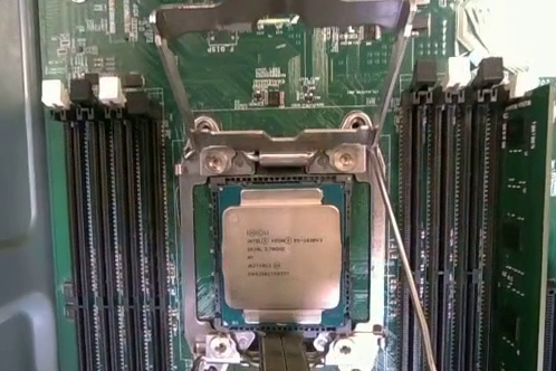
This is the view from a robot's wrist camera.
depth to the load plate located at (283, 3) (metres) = 0.099
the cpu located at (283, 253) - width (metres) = 0.044
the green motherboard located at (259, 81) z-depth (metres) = 0.163
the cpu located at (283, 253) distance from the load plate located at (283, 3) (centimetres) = 8.8
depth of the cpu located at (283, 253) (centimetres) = 16.1
